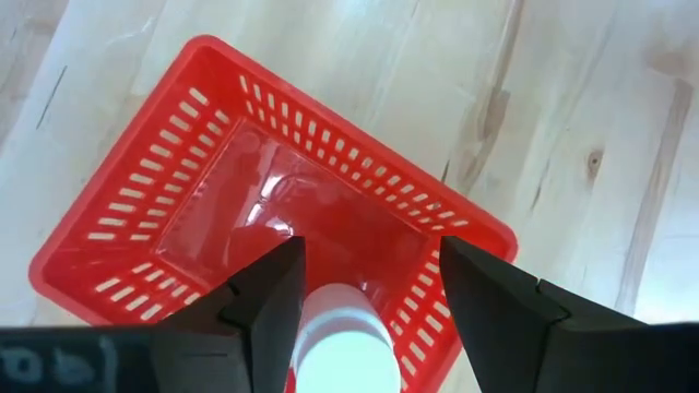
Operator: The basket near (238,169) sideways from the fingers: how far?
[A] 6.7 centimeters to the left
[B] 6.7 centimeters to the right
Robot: [A]
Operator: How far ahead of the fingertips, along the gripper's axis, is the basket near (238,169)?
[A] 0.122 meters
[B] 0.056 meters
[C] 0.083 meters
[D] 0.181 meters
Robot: [C]
